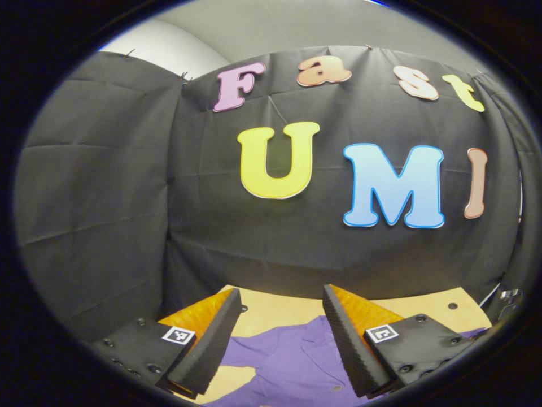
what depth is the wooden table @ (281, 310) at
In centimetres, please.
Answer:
60.0 centimetres
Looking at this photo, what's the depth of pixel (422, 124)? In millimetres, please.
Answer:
448 millimetres
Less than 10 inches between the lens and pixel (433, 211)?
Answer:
No
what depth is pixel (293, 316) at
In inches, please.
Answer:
21.4 inches
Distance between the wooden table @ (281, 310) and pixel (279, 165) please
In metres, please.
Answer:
0.662 metres
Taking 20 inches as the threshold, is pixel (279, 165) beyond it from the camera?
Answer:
Yes
